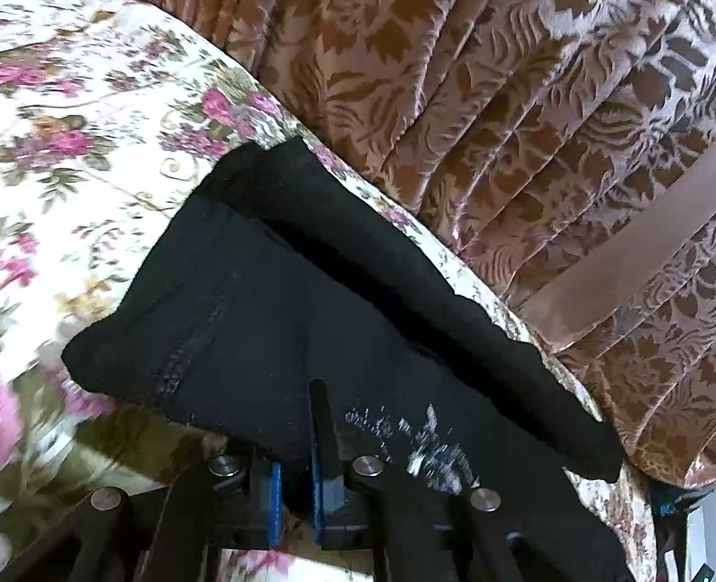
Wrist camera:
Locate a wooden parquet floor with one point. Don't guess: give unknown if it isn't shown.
unknown
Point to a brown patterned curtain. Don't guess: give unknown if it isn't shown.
428,17
